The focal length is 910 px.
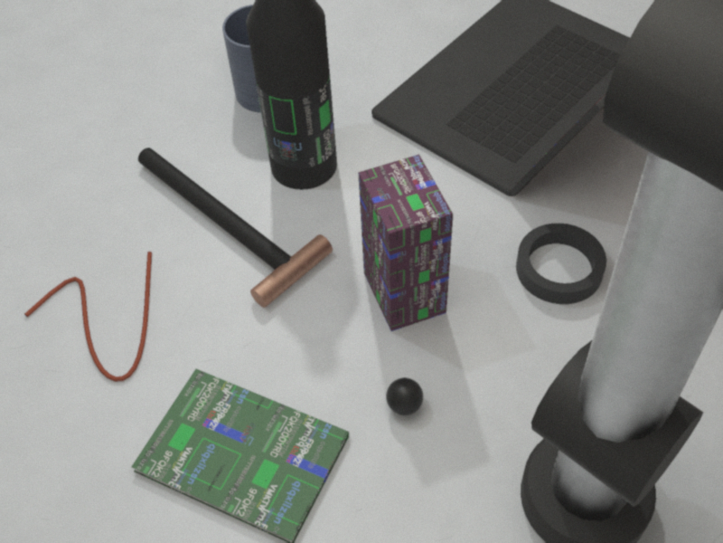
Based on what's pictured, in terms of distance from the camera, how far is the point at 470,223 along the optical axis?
1.123 metres

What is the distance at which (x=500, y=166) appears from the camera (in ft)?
3.812

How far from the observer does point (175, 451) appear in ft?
3.086

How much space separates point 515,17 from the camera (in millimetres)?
1338

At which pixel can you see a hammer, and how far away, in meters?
(242, 232), 1.097 meters

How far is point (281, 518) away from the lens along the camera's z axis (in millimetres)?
893

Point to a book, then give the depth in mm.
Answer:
(242, 454), 935 mm

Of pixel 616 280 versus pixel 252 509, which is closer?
pixel 616 280

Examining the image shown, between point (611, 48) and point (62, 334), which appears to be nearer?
point (62, 334)

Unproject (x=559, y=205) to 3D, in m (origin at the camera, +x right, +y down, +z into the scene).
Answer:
(0.248, -0.082, 1.135)

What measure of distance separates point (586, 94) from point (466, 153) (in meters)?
0.200

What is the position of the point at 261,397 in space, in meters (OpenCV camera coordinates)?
(-0.107, 0.135, 0.974)

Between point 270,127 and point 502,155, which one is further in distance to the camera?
point 502,155

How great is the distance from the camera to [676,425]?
71.7cm

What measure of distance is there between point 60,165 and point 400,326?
0.522 meters

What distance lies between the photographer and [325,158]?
1141 millimetres

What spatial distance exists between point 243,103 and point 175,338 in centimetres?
37.9

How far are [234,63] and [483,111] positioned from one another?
1.111 ft

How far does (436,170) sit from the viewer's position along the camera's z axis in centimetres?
117.8
